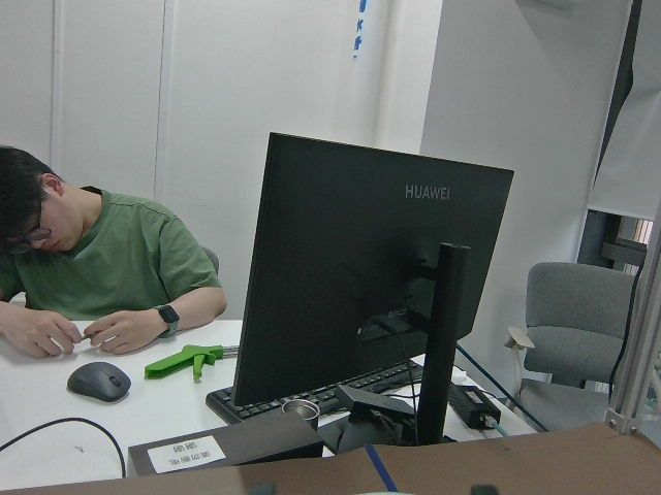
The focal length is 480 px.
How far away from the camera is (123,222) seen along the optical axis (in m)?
1.198

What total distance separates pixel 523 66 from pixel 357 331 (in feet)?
5.622

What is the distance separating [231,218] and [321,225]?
187.4 centimetres

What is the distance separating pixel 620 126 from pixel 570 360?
42.41 inches

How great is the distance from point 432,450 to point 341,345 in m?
0.167

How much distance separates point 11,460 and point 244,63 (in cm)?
196.8

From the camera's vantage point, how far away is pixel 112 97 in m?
2.062

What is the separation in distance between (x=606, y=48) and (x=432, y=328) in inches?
79.47

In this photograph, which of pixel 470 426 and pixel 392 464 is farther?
pixel 470 426

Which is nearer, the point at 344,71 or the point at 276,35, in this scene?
the point at 276,35

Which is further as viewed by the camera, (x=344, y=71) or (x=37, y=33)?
(x=344, y=71)

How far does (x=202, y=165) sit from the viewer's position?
2.258m

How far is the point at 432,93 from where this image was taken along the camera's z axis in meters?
1.821

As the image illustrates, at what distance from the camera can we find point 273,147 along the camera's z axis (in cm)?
48.7

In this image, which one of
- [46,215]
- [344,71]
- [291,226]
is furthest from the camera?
[344,71]

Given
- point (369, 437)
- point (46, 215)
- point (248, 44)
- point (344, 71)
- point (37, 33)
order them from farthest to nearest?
point (344, 71)
point (248, 44)
point (37, 33)
point (46, 215)
point (369, 437)

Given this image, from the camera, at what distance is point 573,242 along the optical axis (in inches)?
88.67

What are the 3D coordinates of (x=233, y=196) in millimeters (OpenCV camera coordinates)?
(-480, -243, 2341)

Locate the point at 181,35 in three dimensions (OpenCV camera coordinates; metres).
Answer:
(-0.663, -0.929, 2.103)

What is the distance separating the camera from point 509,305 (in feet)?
7.194

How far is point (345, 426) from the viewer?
706 mm

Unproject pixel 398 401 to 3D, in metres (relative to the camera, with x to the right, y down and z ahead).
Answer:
(0.111, 0.262, 0.802)

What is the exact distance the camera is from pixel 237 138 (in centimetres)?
228.8
